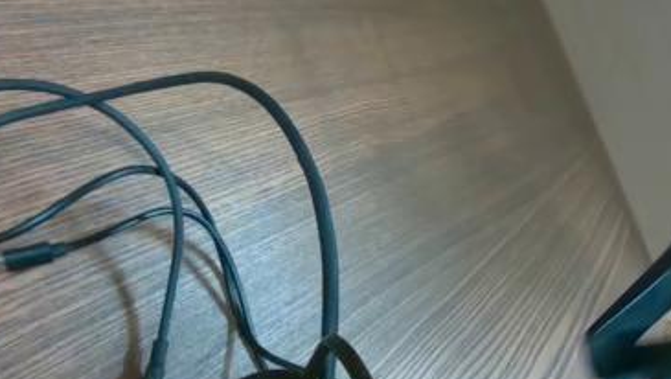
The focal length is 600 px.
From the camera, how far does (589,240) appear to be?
68.5cm

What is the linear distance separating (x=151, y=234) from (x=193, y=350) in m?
0.057

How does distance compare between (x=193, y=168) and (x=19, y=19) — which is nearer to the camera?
(x=19, y=19)

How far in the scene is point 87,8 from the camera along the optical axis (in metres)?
0.298

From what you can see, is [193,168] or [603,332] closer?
[603,332]

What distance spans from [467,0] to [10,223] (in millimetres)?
524

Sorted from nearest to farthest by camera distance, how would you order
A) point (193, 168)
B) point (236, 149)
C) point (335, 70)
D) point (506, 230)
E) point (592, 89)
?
1. point (193, 168)
2. point (236, 149)
3. point (335, 70)
4. point (506, 230)
5. point (592, 89)

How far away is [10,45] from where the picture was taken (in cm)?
26.5

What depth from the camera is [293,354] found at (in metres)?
0.318

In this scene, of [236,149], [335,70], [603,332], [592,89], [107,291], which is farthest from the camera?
[592,89]

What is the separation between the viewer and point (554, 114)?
28.69 inches

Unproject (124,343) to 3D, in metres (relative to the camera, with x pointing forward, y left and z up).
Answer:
(0.256, 0.088, -0.065)

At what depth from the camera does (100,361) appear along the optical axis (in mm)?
247

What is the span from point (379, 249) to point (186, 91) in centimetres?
16.0

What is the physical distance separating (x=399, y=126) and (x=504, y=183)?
0.530ft

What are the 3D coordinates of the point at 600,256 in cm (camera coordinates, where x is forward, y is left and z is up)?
(70.0, -32.4, -8.2)

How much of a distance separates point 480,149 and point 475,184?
4.3 cm

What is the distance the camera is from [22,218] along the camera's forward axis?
24.5 cm

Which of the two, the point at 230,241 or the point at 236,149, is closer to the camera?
the point at 230,241

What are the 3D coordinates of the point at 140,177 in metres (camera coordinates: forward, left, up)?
(0.288, 0.090, 0.005)

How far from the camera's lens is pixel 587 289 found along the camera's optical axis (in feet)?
2.101

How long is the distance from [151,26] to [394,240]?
20.3cm

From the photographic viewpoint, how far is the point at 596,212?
2.416 feet
